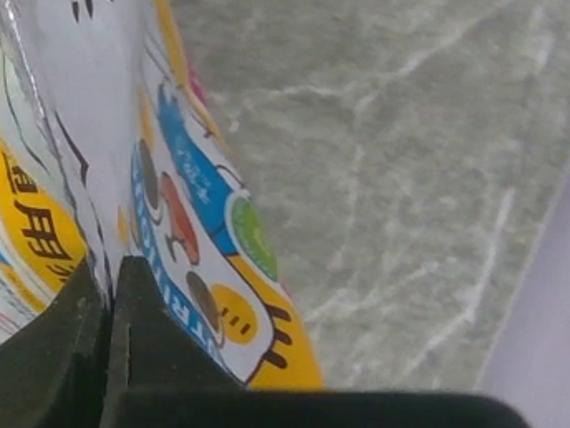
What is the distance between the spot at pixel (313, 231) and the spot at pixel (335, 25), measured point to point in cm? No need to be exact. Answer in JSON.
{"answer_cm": 13}

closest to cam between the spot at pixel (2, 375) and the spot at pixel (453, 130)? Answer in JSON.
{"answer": "spot at pixel (2, 375)"}

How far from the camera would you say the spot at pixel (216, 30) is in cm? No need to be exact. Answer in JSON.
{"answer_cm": 42}

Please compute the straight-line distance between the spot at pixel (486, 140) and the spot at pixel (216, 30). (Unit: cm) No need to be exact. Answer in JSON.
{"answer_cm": 22}

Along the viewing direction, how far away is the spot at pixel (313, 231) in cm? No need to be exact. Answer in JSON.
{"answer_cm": 49}

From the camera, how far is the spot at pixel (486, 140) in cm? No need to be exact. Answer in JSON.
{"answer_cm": 53}

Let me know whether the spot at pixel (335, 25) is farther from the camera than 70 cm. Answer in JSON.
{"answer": false}

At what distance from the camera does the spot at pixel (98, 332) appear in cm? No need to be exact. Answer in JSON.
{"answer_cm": 10}

